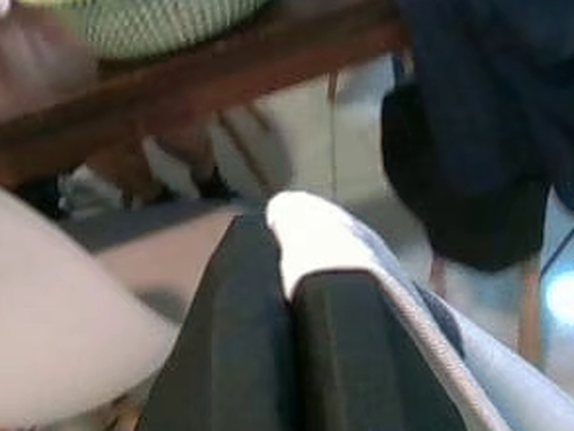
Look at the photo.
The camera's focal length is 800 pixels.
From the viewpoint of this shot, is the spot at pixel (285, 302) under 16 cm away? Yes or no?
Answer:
yes
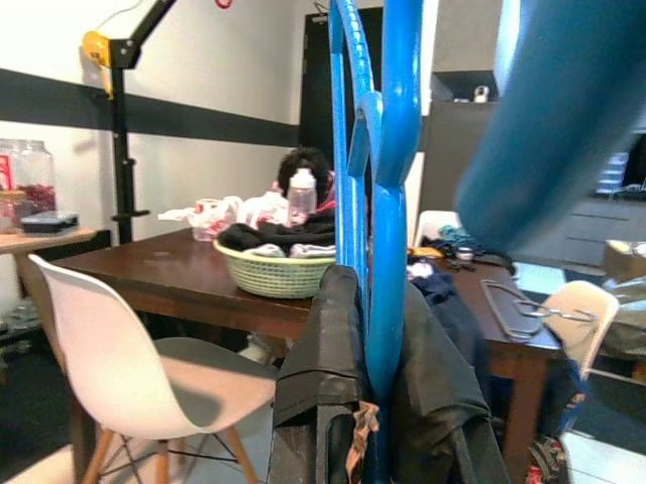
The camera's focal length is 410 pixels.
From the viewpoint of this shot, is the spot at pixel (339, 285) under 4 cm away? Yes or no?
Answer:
no
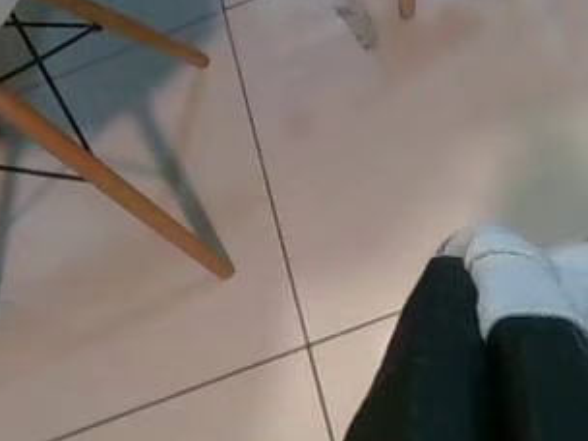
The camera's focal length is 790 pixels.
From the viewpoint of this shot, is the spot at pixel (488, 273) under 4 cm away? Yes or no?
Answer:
no
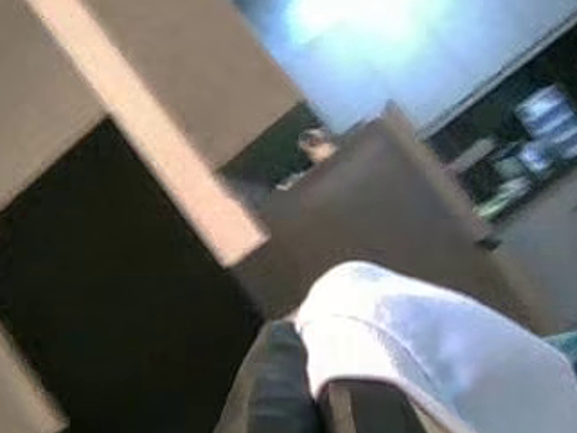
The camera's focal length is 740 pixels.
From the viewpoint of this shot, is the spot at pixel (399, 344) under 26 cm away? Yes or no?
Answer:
yes
